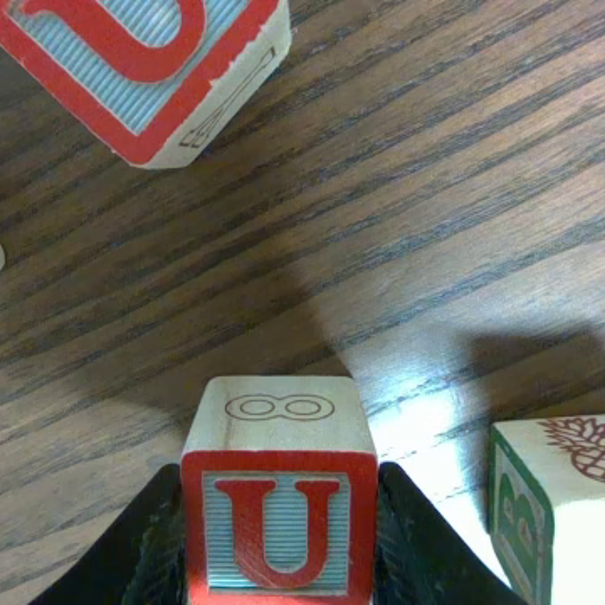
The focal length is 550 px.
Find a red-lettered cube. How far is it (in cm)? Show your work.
Pixel: (278, 452)
Opposite edges: (184, 490), (375, 490)
Span in the image = 375 - 184 = 191 px
Real span ≈ 2.9 cm
Depth = focal length · real span / span in the image = 550 · 2.9 / 191 = 8.4 cm
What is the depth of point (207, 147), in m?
0.10
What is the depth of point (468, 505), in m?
0.12
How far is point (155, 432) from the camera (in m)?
0.12
